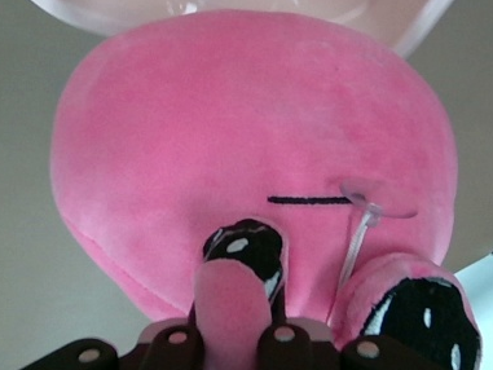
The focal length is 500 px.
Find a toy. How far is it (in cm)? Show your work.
Position in the image: (230, 144)
Edges: (78, 241), (455, 175)
Span in the image = sqrt((455 - 78)^2 + (241 - 175)^2) = 383 px
Physical span: about 15.5 cm
Depth = focal length * physical span / span in the image = 500 * 15.5 / 383 = 20.2 cm
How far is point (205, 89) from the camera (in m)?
0.202
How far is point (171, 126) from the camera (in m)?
0.193
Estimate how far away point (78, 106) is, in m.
0.215
